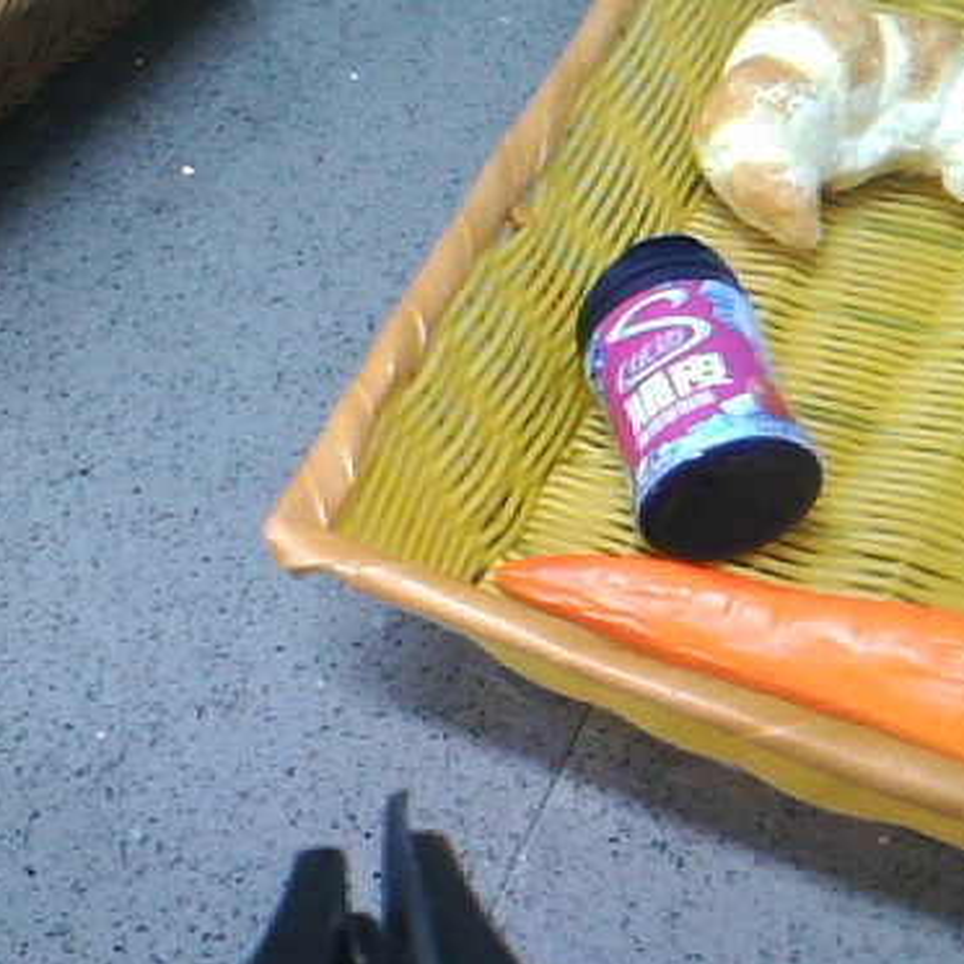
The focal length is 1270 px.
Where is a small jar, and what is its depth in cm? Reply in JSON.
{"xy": [726, 467], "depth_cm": 31.6}
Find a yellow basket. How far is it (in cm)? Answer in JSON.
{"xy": [962, 348], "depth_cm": 39.7}
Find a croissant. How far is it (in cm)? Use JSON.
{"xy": [835, 91], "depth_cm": 40.5}
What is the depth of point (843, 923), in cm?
29.6
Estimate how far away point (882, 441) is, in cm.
37.4
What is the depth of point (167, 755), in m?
0.325
